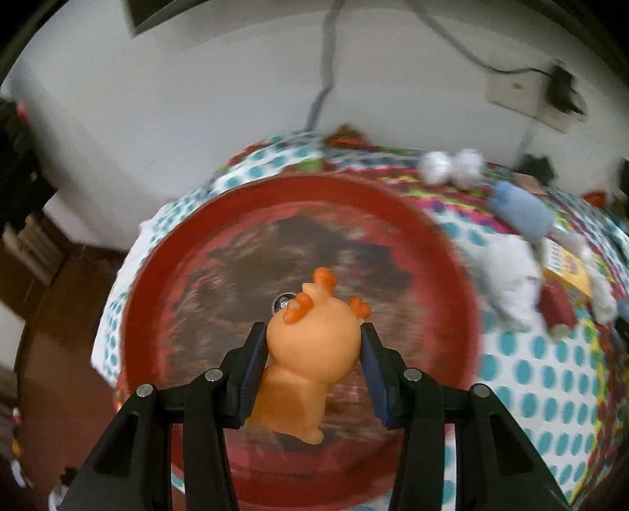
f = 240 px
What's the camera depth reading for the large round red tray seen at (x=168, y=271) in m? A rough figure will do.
Depth: 0.25 m.
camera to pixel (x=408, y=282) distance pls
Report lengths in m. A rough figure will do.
Looks like 0.21 m.
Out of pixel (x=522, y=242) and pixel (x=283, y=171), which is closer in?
Pixel (x=522, y=242) is nearer.
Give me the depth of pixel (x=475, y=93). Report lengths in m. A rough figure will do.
Maybe 0.23 m.
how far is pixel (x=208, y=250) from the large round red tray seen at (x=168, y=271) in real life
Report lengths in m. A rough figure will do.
Approximately 0.06 m.
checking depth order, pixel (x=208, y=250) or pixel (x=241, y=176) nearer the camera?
Pixel (x=208, y=250) sits closer.
